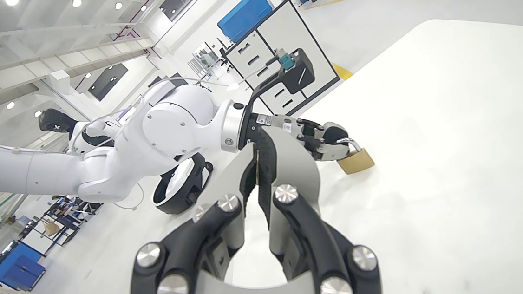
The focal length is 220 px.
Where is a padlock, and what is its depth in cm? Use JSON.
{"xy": [359, 160], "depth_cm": 32.0}
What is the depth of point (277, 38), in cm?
163.1
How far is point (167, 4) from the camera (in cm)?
554.0
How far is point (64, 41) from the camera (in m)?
4.358
